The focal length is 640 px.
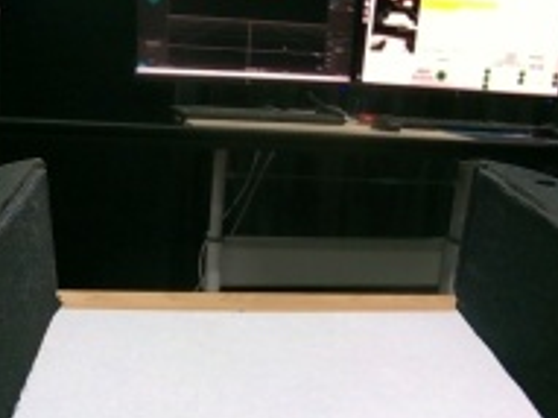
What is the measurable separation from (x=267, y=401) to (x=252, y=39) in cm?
155.7

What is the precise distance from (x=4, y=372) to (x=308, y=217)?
226.6 centimetres

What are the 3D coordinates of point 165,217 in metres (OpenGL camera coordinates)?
(-0.380, -0.030, -2.080)

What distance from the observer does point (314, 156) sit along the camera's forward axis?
2318mm

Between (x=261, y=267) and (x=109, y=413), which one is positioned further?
(x=261, y=267)

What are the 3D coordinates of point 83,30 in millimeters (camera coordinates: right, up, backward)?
(-630, 572, -2001)

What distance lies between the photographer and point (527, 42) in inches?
78.45

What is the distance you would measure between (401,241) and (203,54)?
0.88m

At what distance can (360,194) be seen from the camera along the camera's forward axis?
2.37 meters

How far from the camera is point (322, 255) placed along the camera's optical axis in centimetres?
207.8

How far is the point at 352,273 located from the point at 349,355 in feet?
5.53

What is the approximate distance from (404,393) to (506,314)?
1.005 ft

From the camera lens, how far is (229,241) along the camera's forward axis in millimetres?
2009

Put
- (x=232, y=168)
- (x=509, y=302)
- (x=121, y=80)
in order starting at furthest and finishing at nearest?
(x=232, y=168) → (x=121, y=80) → (x=509, y=302)

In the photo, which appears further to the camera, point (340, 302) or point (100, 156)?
point (100, 156)

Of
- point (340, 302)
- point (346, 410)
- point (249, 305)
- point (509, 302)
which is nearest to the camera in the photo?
point (509, 302)

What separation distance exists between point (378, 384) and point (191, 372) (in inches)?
4.57

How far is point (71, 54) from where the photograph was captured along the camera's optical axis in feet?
6.61

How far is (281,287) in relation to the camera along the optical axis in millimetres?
2079

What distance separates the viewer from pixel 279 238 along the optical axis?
2.05 metres

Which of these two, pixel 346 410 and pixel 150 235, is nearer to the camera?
pixel 346 410

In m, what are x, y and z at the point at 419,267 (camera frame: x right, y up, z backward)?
(0.455, -0.195, -2.147)

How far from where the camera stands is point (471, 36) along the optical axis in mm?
1950
